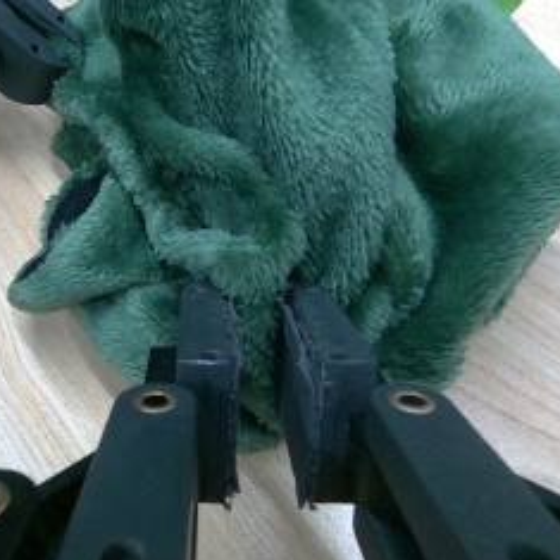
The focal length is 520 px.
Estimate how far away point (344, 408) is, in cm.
7.4
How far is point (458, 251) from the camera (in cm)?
9.7
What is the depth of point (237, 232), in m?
0.099
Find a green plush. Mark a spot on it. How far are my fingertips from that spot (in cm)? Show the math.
Where the fingertips would meet: at (247, 315), depth ~ 11.2 cm
Green plush: at (346, 144), depth ~ 9.0 cm
Ahead = object depth - fingertip depth = 9.0 - 11.2 = -2.2 cm
Right of the fingertips ~ 1.6 cm
Down from the fingertips ~ -3.1 cm
Distance = sqrt(ahead**2 + right**2 + down**2) = sqrt((-2.2)**2 + 1.6**2 + (-3.1)**2) = 4.1 cm
